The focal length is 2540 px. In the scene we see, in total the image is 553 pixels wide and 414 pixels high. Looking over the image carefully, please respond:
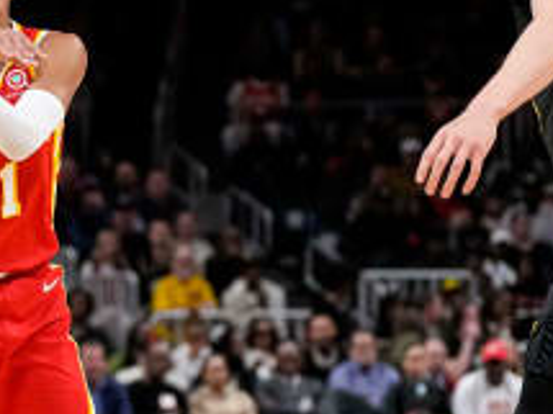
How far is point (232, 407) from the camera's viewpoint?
663 inches

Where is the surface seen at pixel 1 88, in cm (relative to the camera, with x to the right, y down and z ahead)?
(-76, -33, 699)

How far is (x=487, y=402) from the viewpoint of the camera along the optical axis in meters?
17.0

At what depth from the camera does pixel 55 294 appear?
23.1ft

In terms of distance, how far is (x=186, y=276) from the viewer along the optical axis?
64.3 ft

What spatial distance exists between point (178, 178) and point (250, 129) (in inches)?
33.7

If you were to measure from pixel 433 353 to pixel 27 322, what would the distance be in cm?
1071

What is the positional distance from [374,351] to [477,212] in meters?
5.09

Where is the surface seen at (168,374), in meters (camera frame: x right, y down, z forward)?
(-0.73, 1.13, 17.19)

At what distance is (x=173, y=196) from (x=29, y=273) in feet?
49.6

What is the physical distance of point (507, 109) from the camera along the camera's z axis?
16.5 feet

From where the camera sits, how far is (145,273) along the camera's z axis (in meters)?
20.3

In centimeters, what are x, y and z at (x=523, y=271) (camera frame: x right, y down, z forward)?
(191, 50, 1984)

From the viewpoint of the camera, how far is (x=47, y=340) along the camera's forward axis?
6.96 metres

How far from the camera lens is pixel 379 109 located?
2422 cm

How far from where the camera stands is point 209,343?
59.7ft
